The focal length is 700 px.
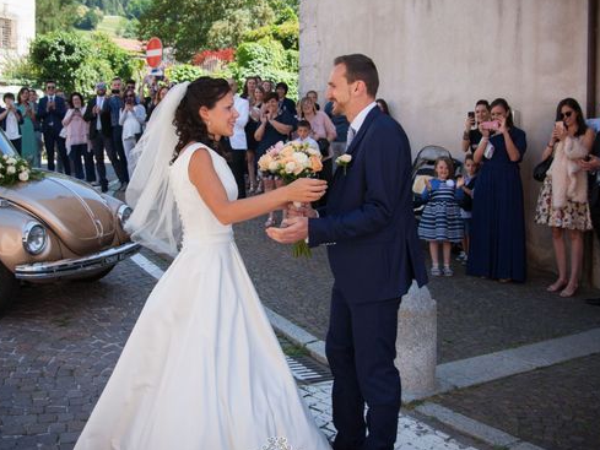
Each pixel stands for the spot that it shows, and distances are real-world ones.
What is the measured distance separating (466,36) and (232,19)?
4348 cm

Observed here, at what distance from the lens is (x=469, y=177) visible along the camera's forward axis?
9370 mm

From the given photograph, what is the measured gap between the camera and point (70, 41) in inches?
1398

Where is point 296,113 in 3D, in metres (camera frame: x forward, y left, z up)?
(13.71, 0.07, 2.19)

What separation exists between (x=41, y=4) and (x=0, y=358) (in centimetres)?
5730

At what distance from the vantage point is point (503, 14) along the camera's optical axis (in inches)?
366

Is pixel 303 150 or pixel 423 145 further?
pixel 423 145

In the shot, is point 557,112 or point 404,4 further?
point 404,4

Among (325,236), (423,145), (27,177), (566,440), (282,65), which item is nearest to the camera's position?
(325,236)

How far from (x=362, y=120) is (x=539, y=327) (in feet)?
13.2

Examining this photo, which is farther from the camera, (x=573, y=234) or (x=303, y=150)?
(x=573, y=234)

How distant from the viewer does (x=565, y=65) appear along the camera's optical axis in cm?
847

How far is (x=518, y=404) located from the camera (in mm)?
4838

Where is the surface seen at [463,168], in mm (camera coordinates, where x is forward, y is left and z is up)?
(9713, -2246, 779)

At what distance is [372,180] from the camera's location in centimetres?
331

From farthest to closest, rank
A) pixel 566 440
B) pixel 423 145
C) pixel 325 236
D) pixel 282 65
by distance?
pixel 282 65 → pixel 423 145 → pixel 566 440 → pixel 325 236

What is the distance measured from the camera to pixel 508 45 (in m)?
9.23

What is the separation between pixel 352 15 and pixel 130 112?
4.92 m

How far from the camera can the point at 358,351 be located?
3.52 meters

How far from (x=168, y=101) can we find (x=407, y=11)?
810 cm

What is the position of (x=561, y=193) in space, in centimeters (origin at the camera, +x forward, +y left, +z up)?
(779, -287, 35)

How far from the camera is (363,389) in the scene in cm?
352

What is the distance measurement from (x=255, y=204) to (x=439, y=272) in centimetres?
560
